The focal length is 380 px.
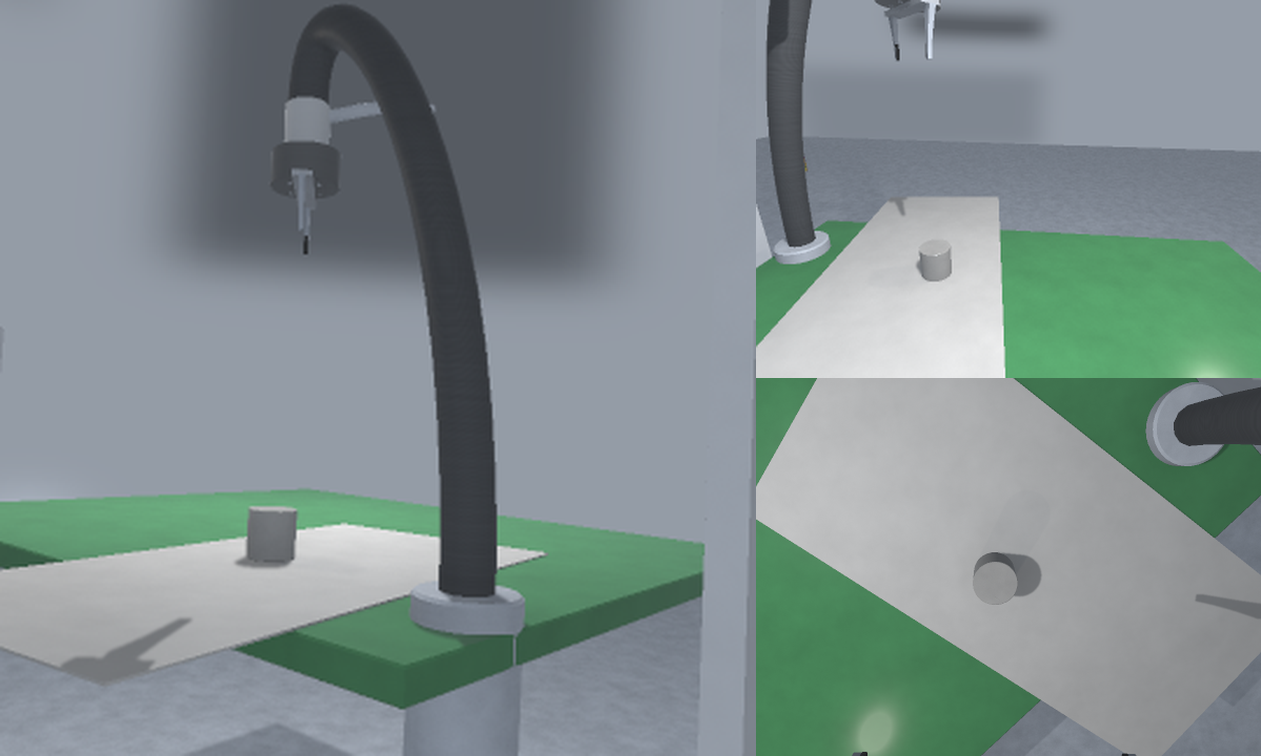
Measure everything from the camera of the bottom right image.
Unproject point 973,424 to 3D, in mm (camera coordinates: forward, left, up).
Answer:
(441, 41, 165)

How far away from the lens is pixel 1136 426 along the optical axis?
17.94 inches

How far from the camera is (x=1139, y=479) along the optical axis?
46.9 centimetres

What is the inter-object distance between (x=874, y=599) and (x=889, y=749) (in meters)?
0.23

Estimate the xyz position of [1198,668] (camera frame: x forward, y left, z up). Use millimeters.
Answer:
(539, -262, -140)

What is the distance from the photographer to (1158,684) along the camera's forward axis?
0.54 meters

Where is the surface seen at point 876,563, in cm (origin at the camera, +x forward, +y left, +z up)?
(47.5, 16.6, 0.5)

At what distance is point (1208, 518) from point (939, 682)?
412mm

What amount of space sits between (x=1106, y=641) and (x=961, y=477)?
0.29m

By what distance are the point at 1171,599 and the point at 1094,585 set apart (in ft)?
0.34

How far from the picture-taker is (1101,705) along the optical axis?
1.787 ft

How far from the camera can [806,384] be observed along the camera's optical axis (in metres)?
0.42

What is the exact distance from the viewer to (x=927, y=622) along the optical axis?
0.50m

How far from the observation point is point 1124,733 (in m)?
0.56

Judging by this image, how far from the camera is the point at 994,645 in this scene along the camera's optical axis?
0.51 metres

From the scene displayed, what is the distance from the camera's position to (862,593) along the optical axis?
0.48 m
